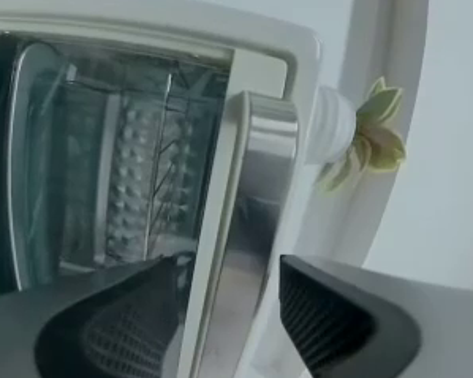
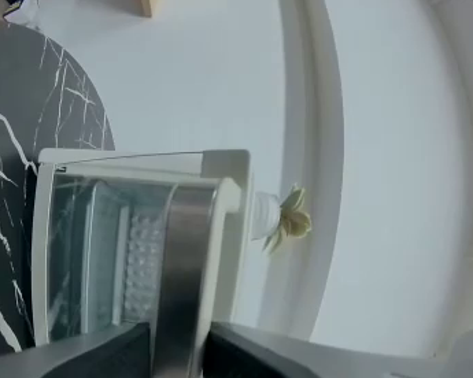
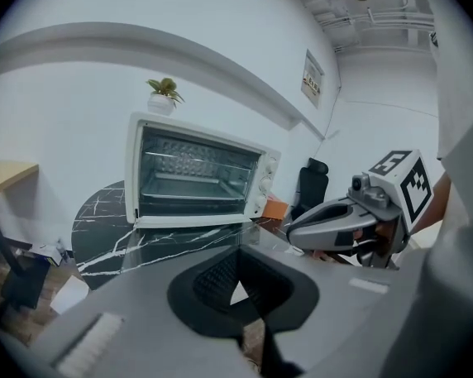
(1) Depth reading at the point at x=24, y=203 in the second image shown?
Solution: 16.0 centimetres
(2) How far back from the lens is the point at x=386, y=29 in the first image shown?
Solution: 59.1 centimetres
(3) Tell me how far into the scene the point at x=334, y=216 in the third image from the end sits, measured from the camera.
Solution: 80.7 centimetres
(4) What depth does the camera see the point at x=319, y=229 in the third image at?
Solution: 11.9 centimetres
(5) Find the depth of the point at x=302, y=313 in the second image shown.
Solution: 77.4 centimetres
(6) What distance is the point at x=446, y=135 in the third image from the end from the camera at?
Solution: 59.1 centimetres
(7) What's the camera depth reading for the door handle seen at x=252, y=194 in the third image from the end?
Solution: 7.9 centimetres
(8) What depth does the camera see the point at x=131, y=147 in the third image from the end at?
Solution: 34.6 centimetres
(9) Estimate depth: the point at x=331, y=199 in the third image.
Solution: 143.1 centimetres
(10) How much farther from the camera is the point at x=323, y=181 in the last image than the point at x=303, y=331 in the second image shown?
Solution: 71.8 centimetres
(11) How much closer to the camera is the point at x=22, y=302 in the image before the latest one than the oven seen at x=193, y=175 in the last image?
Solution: 38.7 centimetres
